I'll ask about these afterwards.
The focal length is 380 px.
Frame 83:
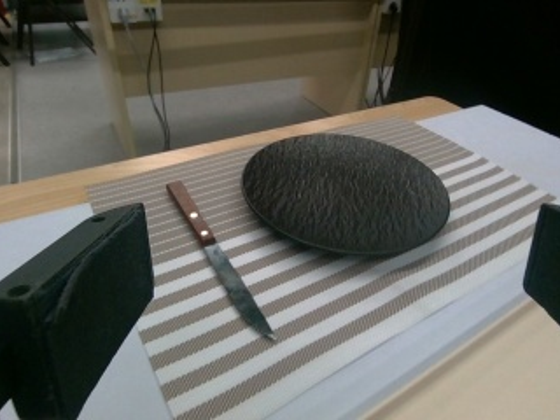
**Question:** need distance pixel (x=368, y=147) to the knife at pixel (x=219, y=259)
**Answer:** Approximately 0.233 metres.

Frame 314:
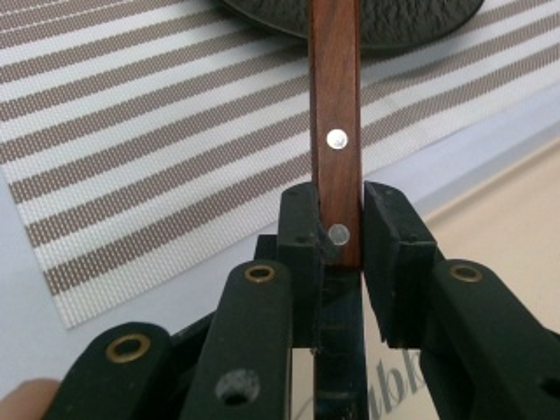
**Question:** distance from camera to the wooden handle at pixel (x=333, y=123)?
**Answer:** Roughly 0.104 metres from the viewpoint.

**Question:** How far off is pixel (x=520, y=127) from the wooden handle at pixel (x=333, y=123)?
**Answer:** roughly 0.171 metres

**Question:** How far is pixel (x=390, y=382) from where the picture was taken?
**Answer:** 0.148 metres.

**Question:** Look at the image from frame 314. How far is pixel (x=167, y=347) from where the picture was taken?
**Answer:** It's about 0.061 metres away.

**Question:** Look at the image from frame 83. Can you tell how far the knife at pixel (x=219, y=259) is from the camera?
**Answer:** Depth: 0.317 metres.

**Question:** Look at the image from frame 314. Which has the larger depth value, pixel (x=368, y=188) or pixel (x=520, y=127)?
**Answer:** That would be pixel (x=520, y=127).

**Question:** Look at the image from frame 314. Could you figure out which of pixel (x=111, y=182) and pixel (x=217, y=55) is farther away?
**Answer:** Pixel (x=217, y=55).

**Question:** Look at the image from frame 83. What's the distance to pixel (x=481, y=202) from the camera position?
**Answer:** About 0.408 metres.

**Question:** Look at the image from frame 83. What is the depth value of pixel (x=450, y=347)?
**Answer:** It's 0.263 metres away.

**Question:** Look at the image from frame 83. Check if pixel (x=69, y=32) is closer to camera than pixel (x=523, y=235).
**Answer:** No

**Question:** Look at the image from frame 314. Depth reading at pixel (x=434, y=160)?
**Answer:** Around 0.198 metres.

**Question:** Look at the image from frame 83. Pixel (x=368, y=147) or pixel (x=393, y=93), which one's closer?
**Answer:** Pretty sure it's pixel (x=368, y=147).

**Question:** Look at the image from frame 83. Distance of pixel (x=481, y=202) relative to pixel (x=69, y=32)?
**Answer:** I'd say 3.865 metres.

